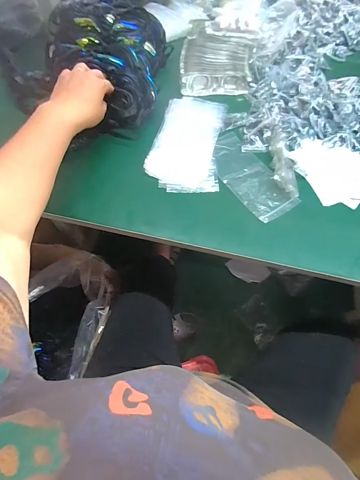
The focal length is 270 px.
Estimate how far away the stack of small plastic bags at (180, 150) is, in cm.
55.2
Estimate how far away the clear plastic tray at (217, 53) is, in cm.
63.9
